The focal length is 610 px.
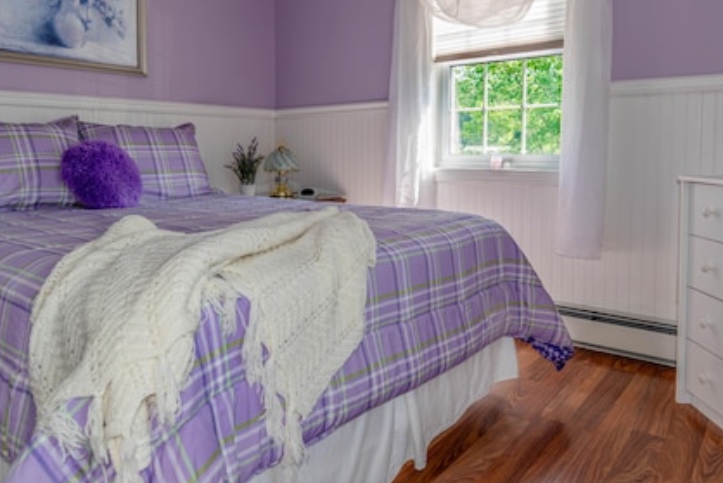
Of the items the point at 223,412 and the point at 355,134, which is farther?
the point at 355,134

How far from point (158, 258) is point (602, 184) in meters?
2.07

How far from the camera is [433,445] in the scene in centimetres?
196

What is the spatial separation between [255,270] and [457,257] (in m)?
0.80

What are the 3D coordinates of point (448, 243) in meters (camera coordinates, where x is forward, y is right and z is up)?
(1.85, 0.27, 0.00)

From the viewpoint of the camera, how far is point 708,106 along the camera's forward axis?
2471 mm

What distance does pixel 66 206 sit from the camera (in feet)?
8.04

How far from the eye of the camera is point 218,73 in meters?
3.71

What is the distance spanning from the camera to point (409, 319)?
166 centimetres

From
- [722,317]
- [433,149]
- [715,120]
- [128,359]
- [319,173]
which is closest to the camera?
[128,359]

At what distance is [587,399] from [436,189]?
4.70 feet

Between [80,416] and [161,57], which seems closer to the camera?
[80,416]

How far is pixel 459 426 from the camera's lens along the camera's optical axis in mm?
2101

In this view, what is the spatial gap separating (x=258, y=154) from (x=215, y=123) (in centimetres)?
41

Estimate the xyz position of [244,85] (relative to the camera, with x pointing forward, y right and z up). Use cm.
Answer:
(390, -75, 100)

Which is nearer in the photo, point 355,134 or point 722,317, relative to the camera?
point 722,317

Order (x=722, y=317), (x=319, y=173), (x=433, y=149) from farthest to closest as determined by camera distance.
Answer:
(x=319, y=173) > (x=433, y=149) > (x=722, y=317)

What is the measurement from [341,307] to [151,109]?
2.38 meters

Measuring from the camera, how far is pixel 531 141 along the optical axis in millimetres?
3081

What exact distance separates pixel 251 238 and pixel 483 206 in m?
2.07

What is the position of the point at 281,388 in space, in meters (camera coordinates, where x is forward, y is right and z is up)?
(1.23, -0.16, -0.29)

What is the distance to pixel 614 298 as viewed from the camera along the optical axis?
2804mm

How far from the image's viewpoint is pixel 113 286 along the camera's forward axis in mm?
1128
